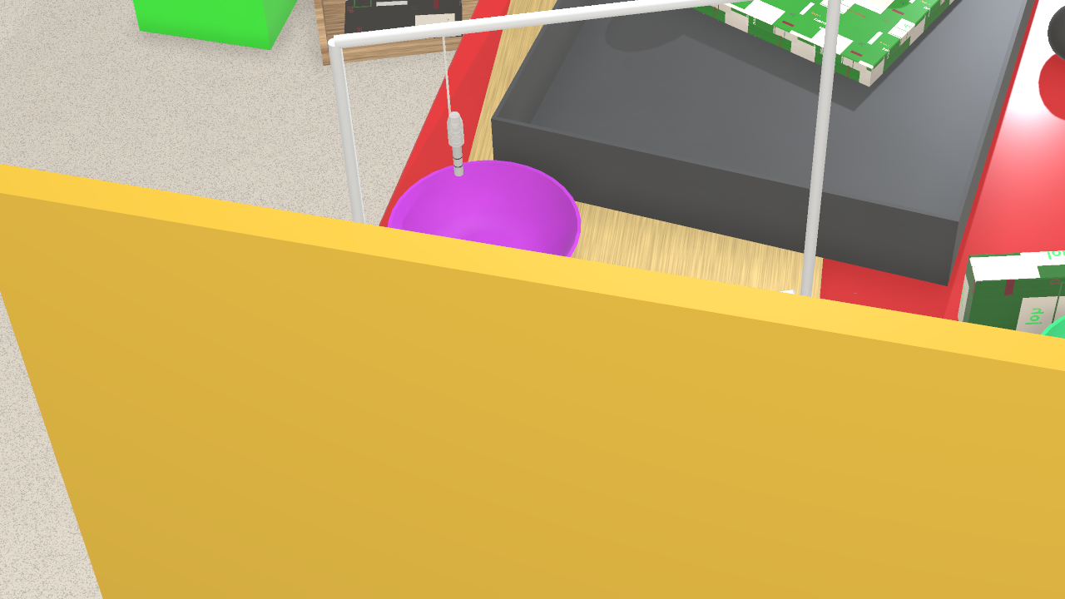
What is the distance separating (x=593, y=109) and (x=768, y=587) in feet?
2.603

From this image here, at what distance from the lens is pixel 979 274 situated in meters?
1.548

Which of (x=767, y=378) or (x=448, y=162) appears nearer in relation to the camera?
(x=767, y=378)

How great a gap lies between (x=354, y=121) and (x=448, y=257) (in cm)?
223.3

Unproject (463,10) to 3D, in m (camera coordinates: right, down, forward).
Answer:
(-0.117, -0.486, 3.332)

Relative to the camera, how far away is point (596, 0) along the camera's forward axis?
1.905m

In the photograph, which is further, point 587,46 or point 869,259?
point 587,46

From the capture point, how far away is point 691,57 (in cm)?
184.3

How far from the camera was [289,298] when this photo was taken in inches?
39.61

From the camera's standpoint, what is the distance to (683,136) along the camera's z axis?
177.0 centimetres

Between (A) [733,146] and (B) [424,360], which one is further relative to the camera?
(A) [733,146]

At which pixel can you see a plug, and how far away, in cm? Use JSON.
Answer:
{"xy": [456, 141], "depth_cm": 133.9}

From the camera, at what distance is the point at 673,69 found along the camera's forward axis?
1.832m

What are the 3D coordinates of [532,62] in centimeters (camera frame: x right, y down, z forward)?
(0.0, -20.9, 174.9)

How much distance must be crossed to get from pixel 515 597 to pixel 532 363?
21.2 cm

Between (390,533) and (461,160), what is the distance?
0.320 metres

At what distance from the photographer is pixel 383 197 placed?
3.046m

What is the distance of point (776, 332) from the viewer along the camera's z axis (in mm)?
931
